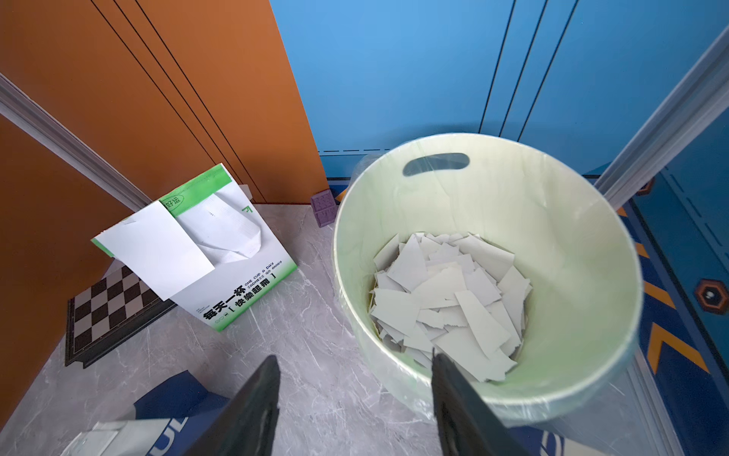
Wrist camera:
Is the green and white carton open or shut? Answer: The green and white carton is open.
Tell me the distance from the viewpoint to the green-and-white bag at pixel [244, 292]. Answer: approximately 20 in
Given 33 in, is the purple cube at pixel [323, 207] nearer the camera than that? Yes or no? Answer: yes
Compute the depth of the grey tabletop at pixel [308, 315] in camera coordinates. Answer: approximately 21 in
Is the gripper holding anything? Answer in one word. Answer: No
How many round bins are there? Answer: Just one
